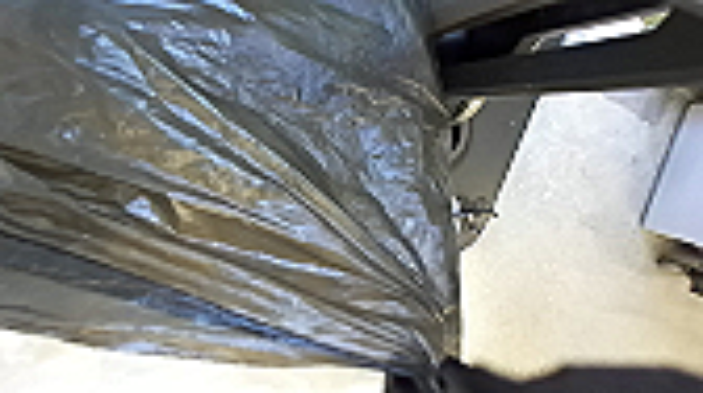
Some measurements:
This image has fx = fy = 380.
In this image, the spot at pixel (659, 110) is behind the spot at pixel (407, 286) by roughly 1.1 m.
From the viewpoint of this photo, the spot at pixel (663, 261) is 1.4 m away.
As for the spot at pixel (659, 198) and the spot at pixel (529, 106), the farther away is the spot at pixel (659, 198).
